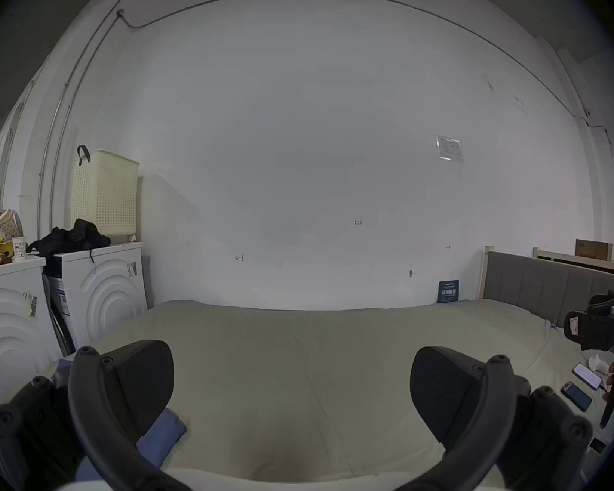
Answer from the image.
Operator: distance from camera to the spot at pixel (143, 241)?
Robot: 1105 mm
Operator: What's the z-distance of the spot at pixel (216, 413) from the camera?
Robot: 354 mm
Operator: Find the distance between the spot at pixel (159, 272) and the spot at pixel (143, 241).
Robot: 235 mm
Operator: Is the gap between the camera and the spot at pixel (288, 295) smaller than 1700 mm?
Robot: yes
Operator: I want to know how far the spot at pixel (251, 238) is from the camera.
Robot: 1114 mm
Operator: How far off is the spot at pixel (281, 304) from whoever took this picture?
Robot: 1142 mm
